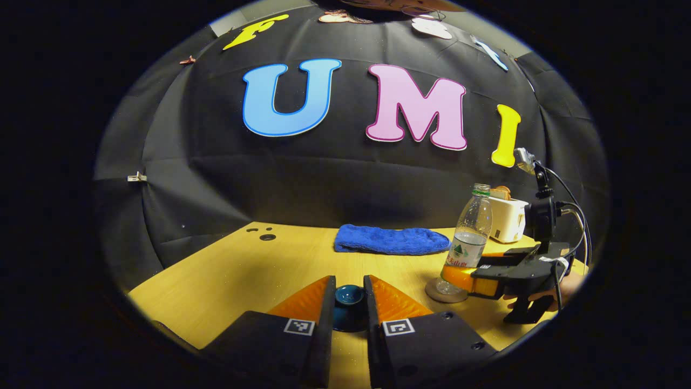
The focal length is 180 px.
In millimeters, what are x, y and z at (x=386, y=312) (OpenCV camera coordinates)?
(25, 79, 81)

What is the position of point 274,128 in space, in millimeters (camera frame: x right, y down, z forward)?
(-201, -221, 427)

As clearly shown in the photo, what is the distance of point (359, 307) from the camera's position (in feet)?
0.35

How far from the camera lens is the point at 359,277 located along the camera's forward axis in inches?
12.56

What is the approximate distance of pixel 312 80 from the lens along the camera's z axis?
0.38 metres

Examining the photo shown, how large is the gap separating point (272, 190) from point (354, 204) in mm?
270

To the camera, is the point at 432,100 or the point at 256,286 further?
the point at 432,100

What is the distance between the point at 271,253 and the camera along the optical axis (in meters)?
0.40

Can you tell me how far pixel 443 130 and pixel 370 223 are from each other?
1.368ft

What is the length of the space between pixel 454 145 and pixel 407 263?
418mm

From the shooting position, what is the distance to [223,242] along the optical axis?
410 mm

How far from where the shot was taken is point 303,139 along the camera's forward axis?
451 mm

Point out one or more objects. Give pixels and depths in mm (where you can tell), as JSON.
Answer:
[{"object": "water bottle", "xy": [468, 240]}, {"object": "dark teal lid", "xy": [349, 296], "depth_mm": 117}, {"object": "wooden table", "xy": [243, 269], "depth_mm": 300}]

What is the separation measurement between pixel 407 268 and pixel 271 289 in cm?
29.5

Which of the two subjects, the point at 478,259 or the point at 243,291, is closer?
the point at 478,259

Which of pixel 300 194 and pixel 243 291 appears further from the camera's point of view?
pixel 300 194

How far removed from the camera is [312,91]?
0.40 meters

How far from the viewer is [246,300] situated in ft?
0.68
